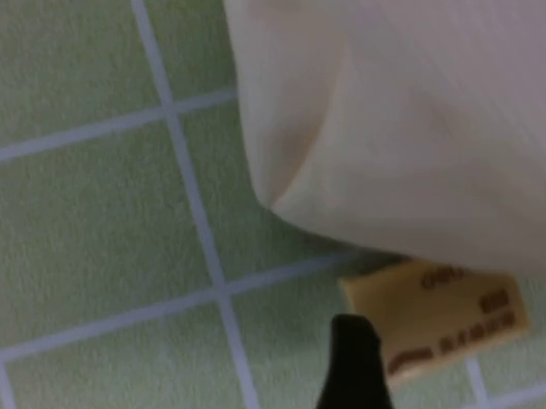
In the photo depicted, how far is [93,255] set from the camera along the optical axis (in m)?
0.151

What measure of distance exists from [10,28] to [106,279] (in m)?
0.065

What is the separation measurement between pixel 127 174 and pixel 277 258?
0.042m

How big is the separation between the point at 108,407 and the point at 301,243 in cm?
6.1

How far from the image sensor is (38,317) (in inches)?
5.89

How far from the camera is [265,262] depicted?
0.154 meters

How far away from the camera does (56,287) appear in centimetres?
15.0

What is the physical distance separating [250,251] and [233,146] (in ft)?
0.086

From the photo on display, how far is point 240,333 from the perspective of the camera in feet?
0.504

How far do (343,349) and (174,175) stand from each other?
0.072 meters

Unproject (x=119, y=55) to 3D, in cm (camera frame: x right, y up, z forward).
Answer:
(-3.7, 3.6, 15.3)

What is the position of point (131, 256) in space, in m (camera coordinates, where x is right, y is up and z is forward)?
(-0.034, -0.013, 0.152)

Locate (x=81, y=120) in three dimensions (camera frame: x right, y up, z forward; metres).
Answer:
(-0.046, 0.020, 0.152)

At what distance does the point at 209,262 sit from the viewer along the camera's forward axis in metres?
0.153

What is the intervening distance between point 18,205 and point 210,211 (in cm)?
4.6

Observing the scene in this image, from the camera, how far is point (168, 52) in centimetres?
15.4

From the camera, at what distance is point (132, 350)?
15.1 cm

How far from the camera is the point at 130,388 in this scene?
151mm
